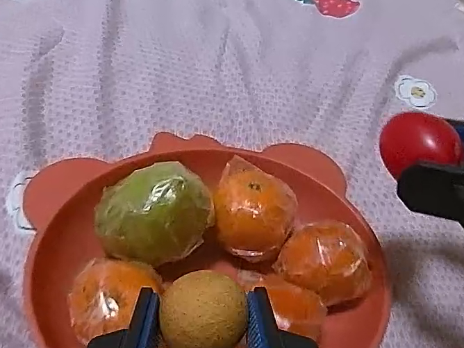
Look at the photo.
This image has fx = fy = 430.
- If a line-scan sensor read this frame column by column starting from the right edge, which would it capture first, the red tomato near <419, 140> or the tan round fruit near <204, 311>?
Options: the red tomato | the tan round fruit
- the red tomato
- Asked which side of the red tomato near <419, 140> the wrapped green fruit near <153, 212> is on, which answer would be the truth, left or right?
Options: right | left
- left
